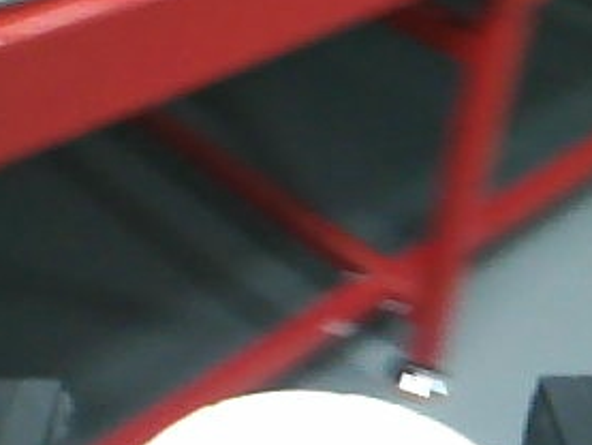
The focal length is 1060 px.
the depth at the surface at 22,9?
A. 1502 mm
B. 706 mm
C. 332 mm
B.
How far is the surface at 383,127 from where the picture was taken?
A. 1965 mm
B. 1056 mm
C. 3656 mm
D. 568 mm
A.
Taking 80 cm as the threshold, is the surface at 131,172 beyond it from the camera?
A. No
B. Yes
B.
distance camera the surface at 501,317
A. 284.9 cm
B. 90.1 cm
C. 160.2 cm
C.
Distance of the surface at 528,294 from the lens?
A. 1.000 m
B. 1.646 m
B.
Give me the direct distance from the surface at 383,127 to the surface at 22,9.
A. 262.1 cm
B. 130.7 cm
B.
